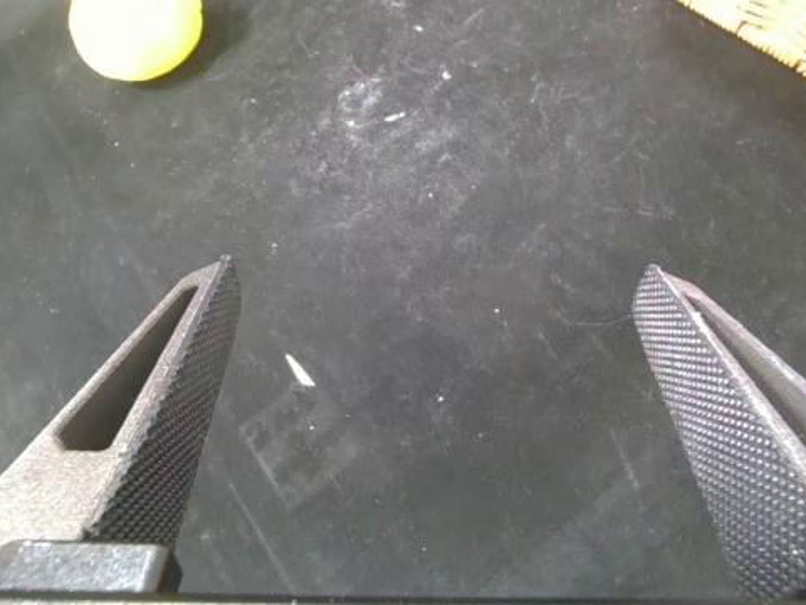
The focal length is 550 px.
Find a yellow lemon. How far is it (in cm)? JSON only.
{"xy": [136, 36], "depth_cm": 33.2}
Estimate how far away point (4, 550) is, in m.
0.070
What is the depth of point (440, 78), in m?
0.304
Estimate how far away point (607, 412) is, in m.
0.235
